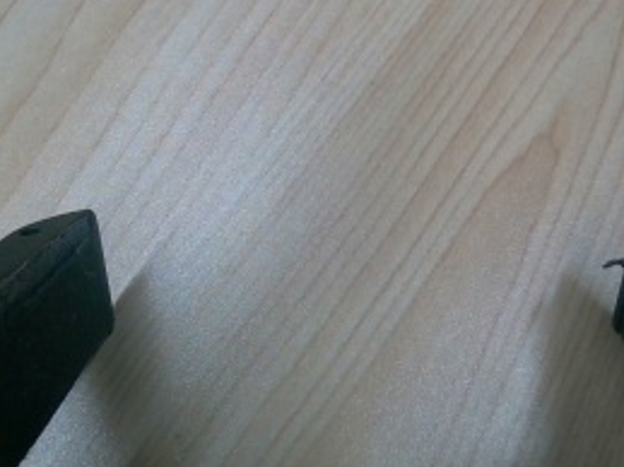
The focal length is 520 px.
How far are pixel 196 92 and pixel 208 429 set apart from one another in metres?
0.070

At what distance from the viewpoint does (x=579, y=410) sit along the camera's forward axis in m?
0.087

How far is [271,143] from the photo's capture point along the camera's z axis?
11.0 cm

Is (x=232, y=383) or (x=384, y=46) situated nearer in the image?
(x=232, y=383)

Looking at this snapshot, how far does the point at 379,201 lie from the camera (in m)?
0.104

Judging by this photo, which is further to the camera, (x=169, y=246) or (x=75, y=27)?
(x=75, y=27)

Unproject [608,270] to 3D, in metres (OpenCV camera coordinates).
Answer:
(0.056, 0.007, 0.097)

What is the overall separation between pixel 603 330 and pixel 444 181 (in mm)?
40

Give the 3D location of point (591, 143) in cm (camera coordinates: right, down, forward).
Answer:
(5.9, -1.9, 10.9)

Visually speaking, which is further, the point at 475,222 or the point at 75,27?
the point at 75,27

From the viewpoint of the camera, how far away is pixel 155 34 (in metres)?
0.123

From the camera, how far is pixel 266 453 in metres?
0.086

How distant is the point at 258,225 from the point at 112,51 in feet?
0.186

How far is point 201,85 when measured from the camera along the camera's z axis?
0.383 feet

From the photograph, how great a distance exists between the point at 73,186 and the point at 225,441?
5.9cm

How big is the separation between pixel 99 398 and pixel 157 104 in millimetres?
62

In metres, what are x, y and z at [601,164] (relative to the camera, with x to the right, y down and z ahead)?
(0.060, -0.014, 0.106)

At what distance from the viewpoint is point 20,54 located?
0.121m

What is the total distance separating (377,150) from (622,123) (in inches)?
2.11

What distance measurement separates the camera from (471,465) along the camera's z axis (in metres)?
0.084

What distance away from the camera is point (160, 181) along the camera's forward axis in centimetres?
10.7
